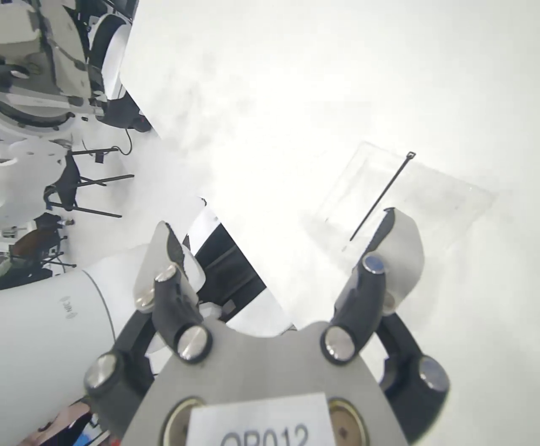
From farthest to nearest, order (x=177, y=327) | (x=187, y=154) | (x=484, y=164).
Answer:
(x=187, y=154)
(x=484, y=164)
(x=177, y=327)

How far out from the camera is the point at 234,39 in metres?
0.279

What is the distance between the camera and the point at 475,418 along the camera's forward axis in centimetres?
16.1

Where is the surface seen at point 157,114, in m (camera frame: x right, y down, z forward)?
(-0.240, -0.208, 0.391)

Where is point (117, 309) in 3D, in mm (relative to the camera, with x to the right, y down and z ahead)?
(-274, 167, 327)

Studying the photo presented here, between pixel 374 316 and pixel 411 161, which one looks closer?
pixel 374 316

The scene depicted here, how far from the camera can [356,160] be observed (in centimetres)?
20.1

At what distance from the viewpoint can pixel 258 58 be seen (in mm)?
259

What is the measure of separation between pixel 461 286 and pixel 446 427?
13.5 centimetres

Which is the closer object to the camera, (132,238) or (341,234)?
(341,234)

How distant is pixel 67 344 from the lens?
27.0 cm

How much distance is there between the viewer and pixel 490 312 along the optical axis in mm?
155

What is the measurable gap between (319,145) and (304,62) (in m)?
0.103

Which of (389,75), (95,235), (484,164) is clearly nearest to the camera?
(484,164)

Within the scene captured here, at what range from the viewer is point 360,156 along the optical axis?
0.199 metres

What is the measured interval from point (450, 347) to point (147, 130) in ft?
6.536

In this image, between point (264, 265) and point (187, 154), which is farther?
point (187, 154)

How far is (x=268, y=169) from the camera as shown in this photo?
258 millimetres

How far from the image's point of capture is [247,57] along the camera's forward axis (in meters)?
0.269

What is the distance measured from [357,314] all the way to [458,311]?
0.568 feet

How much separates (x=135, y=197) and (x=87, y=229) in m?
1.654

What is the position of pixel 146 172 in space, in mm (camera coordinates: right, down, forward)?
(-1123, -374, 1663)

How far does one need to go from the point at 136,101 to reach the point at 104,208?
2521 mm
